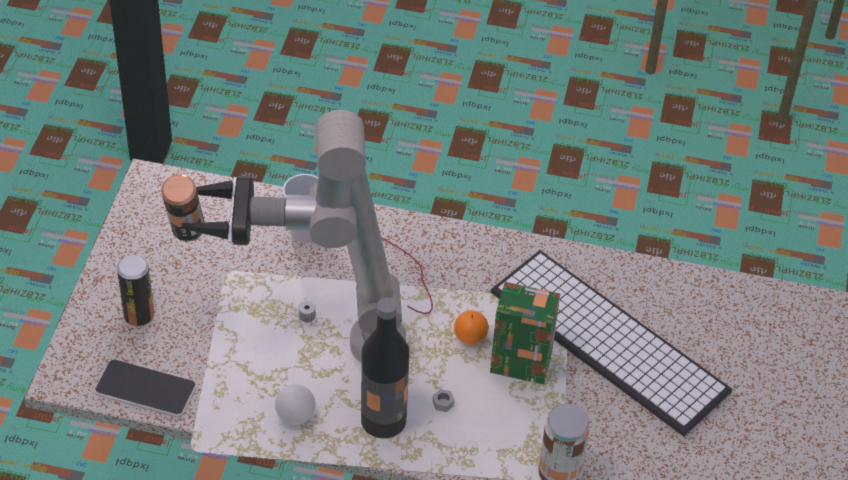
Question: Is the separation between the can at <135, 290> and the camera under 600 centimeters?
(A) Yes (B) No
Answer: (A) Yes

Question: Need to know if the spot at pixel <328, 38> is further from the camera than the ball at <295, 404>.
(A) Yes (B) No
Answer: (A) Yes

Question: How far do you reckon the jar at <564, 443> is from the bottle at <384, 375>?
(A) 6 centimeters (B) 14 centimeters (C) 30 centimeters
Answer: (C) 30 centimeters

Question: What's the camera's distance to the jar at <564, 443>?
(A) 283 centimeters (B) 889 centimeters (C) 502 centimeters (D) 1577 centimeters
Answer: (A) 283 centimeters

